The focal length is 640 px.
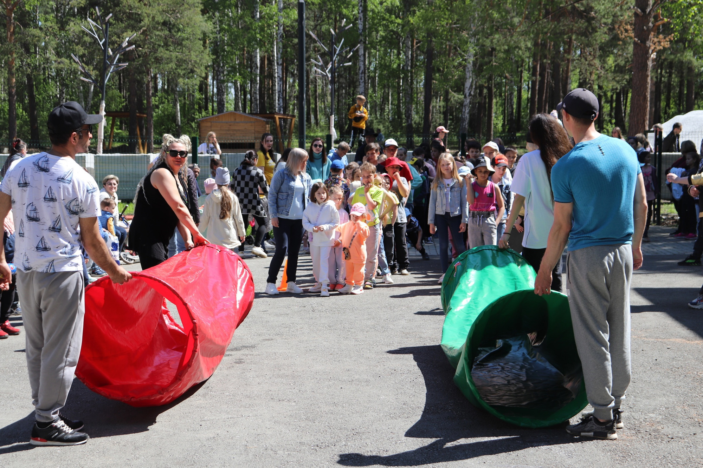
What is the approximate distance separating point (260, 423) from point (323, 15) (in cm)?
4871

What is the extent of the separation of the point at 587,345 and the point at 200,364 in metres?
2.61

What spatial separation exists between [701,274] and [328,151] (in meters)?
9.66

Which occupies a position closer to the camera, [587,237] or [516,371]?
[587,237]

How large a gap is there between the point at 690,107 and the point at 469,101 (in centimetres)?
1872

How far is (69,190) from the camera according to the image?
401 cm

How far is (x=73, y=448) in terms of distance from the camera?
4.05 meters

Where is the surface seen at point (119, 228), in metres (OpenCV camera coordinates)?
(-4.16, -0.10, 11.44)

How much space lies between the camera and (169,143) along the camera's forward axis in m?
5.99

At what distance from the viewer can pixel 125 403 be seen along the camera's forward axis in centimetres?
488

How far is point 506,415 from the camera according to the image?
4375mm

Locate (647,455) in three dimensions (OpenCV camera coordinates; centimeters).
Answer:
(178, 133, 382)

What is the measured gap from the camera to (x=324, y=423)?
14.3ft

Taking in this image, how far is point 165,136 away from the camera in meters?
6.26

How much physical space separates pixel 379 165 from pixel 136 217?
6155 mm

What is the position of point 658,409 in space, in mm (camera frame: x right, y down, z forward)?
(2178, 1245, 4523)

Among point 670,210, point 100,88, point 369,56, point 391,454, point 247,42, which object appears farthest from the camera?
point 369,56

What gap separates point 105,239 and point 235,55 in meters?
38.8

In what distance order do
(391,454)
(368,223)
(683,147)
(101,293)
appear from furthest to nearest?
(683,147) > (368,223) > (101,293) > (391,454)

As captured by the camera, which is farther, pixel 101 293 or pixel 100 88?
pixel 100 88

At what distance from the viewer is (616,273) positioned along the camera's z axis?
396 centimetres

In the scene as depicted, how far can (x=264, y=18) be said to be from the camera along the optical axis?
4016 cm

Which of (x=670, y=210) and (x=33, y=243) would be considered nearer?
(x=33, y=243)
